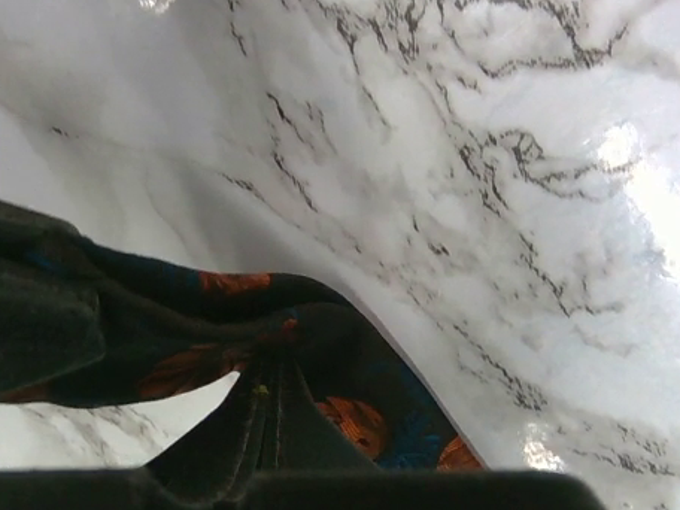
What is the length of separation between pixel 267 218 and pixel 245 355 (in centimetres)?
3.6

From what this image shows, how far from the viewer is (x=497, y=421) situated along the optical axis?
0.503ft

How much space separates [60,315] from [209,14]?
0.091 metres

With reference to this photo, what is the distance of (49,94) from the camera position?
0.149m

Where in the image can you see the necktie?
(345, 419)

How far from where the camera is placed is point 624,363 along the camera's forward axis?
14.3cm

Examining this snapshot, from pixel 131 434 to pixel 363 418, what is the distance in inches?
3.06

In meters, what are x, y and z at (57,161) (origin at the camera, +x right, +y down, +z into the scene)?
(-0.077, -0.025, 0.155)

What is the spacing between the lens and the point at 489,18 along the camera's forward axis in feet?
0.414

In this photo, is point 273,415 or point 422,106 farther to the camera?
point 422,106

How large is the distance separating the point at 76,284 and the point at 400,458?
0.351ft

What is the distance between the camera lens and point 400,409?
15.3 cm

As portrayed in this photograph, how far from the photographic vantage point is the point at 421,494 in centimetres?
3.3

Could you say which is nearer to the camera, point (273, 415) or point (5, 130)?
point (273, 415)

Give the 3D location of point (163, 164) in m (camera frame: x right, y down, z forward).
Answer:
(-0.046, -0.023, 0.149)

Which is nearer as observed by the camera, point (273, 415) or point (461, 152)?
point (273, 415)

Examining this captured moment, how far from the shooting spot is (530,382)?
0.487 feet

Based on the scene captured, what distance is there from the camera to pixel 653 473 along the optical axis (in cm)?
15.0
